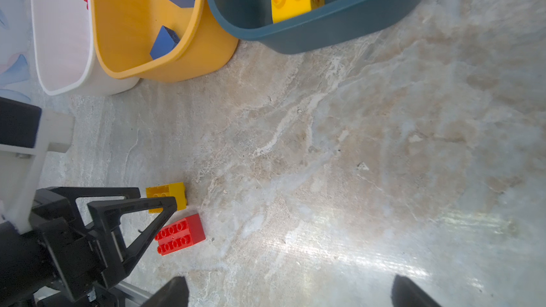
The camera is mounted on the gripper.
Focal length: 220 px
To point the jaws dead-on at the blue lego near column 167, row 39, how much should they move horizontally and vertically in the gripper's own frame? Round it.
In the gripper's own frame, pointing the fingers straight at the blue lego near column 167, row 39 calls for a shift of 5 inches to the left and 4 inches up.
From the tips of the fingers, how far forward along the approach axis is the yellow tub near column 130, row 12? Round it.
Along the tool axis, the yellow tub near column 130, row 12 sits beyond the tool tip by 10 inches.
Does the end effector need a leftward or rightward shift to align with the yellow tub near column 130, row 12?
The yellow tub near column 130, row 12 is positioned to the gripper's left.
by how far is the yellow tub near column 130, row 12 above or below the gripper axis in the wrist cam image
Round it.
The vertical component of the yellow tub near column 130, row 12's offset from the gripper axis, in the wrist image, is 5 inches up.
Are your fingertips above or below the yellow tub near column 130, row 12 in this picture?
In the picture, the fingertips are below the yellow tub near column 130, row 12.
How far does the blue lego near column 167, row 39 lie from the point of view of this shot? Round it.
The estimated depth of the blue lego near column 167, row 39 from the camera is 10 inches.
